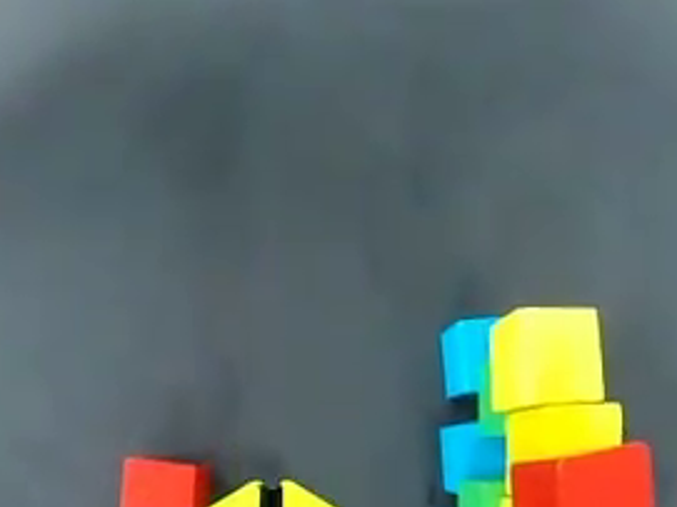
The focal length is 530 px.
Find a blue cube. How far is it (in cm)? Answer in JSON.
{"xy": [465, 340], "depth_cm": 21.0}
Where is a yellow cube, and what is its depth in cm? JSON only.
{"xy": [543, 345], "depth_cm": 14.9}
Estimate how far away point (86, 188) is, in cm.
26.9
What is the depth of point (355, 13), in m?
0.301
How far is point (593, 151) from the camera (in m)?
0.269
